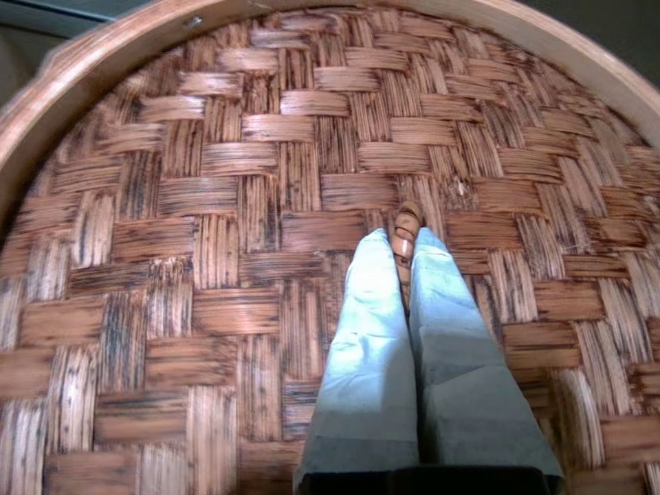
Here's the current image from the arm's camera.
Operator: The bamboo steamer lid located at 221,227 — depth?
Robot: The bamboo steamer lid located at 221,227 sits about 15.0 centimeters away.
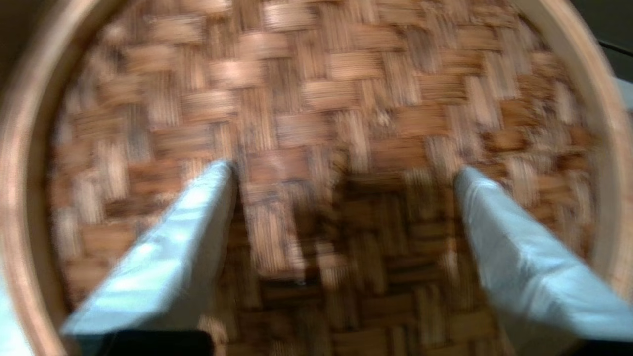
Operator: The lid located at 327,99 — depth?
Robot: The lid located at 327,99 sits about 13.7 centimeters away.
